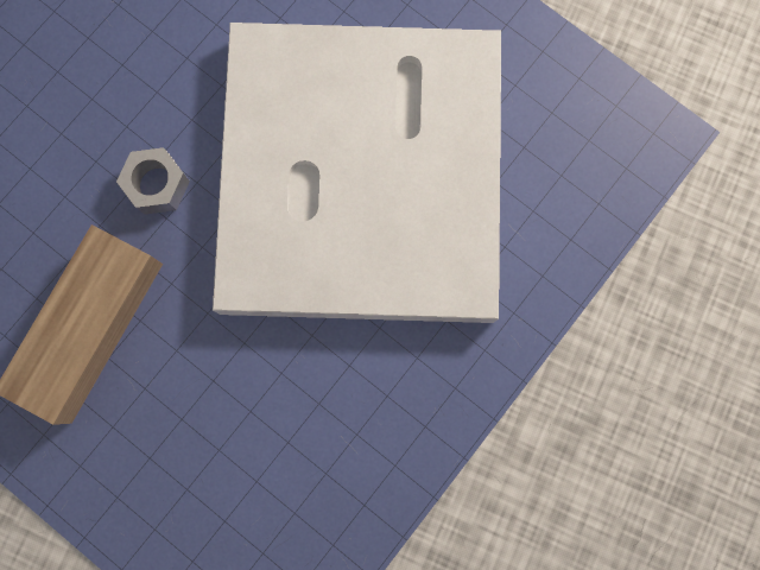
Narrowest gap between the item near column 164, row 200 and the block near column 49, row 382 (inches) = 0.8
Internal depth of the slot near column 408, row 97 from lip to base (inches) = 0.4
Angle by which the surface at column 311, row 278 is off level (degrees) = 0
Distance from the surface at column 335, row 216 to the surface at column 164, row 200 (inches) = 3.8
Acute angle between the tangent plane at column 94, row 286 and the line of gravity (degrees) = 90
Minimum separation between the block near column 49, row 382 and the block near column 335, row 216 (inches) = 1.3
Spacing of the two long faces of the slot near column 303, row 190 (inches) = 0.7
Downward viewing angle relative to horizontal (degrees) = 82
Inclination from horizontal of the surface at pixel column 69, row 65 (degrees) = 0
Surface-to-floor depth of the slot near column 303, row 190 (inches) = 0.3
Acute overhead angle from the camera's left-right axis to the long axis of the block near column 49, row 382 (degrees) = 62
